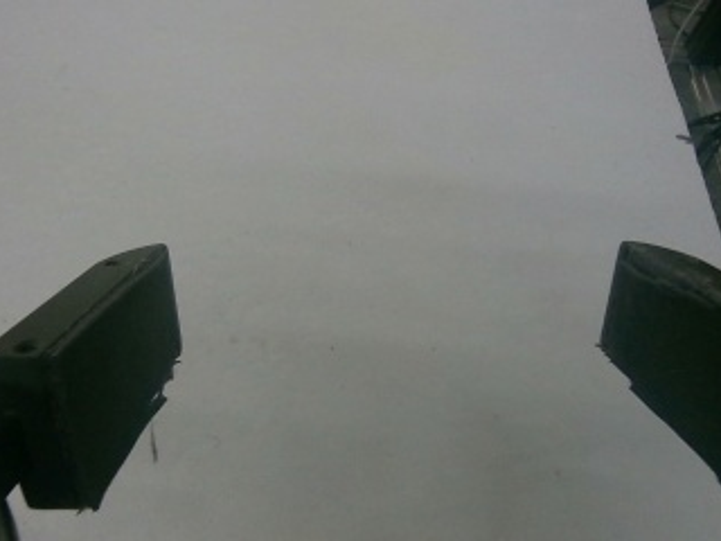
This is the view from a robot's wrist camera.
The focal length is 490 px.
Q: Compute the norm of the vector from the surface at (185,240) to the surface at (215,156). [millimetres] Reply in plain English.
A: Around 35 mm.
Q: Which is closest to the camera between the surface at (589,138) and the surface at (19,39)? Reply in plain English.
A: The surface at (589,138), I think.
Q: Camera-to-surface at (217,154) range, in millimetres? Reply in plain English.
A: Somewhere near 172 mm.
Q: Where along the depth axis is the surface at (79,244), counting from the camera, in millimetres? Reply in plain English.
A: 152 mm, roughly.
Q: From this vantage point, how far off is the surface at (215,156), in millimetres? Reply in plain English.
A: Maybe 171 mm.
Q: Say how far the surface at (19,39) is from the surface at (291,156). [millimetres] Reply in plain English.
A: Close to 138 mm.
